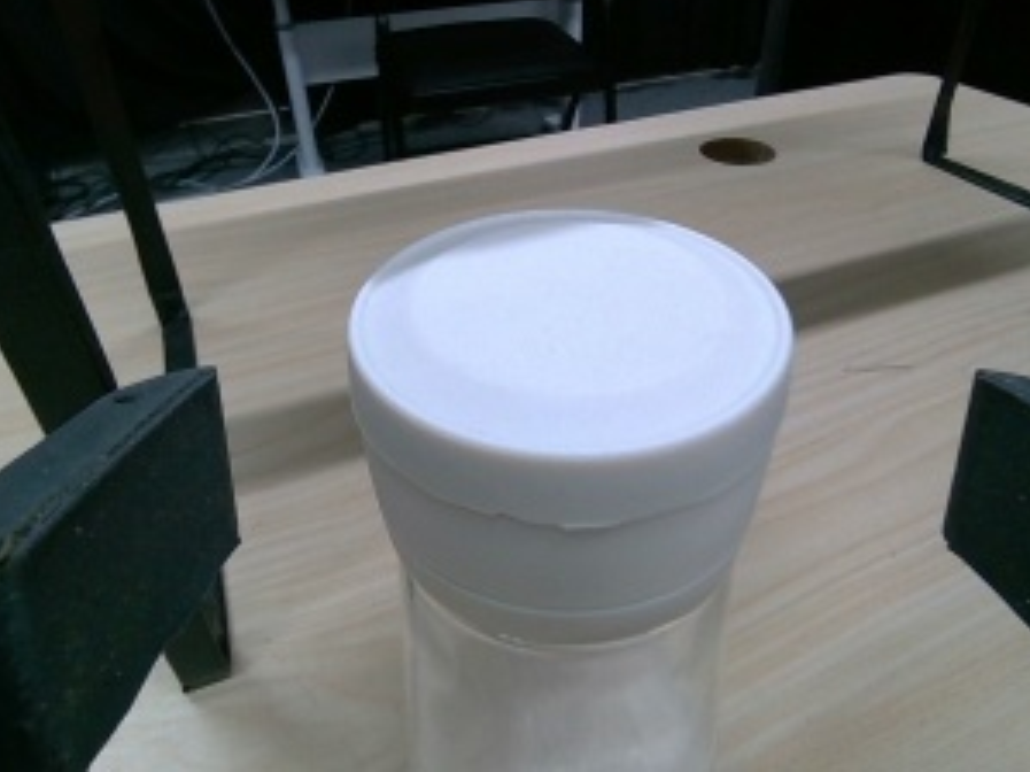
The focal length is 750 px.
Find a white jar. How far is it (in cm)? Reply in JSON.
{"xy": [570, 332], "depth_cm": 9.2}
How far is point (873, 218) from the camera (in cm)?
41.2
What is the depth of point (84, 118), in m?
1.942
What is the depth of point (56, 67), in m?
1.855
